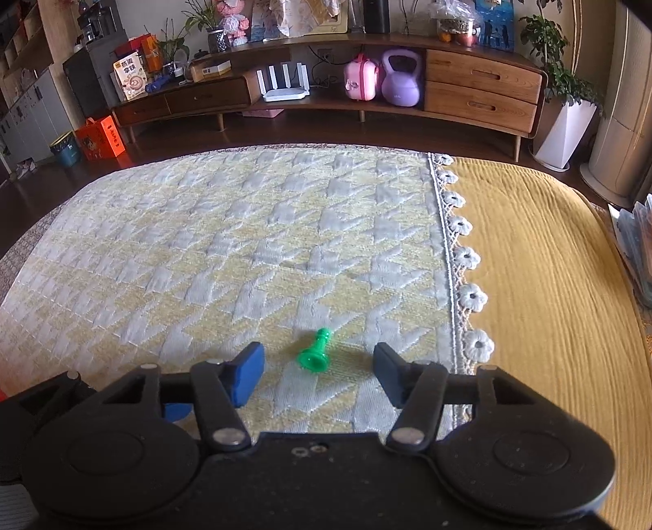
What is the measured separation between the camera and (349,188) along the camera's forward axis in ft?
0.861

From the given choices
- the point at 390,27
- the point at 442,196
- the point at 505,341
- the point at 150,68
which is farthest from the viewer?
the point at 150,68

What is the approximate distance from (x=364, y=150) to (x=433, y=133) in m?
1.199

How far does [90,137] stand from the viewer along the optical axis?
1569 millimetres

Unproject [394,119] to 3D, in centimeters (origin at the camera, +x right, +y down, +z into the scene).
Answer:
(36.8, -78.2, 132.4)

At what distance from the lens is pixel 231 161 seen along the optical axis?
31.8 cm

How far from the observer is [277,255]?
22.1 cm

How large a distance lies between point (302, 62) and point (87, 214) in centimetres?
143.3

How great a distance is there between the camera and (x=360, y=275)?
0.202m

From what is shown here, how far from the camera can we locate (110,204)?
0.988ft

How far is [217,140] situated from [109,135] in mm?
920

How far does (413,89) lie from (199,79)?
108.7cm

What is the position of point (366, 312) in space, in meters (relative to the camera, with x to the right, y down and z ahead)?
(0.028, 0.021, 0.184)

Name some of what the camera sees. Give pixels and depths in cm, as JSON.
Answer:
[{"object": "quilt", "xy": [245, 253], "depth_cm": 22.6}, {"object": "sideboard", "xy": [482, 75], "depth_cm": 87.7}]

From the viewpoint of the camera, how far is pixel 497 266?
0.637ft

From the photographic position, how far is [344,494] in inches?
1.65

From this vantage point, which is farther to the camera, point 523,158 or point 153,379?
point 523,158

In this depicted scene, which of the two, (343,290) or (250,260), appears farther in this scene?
(250,260)
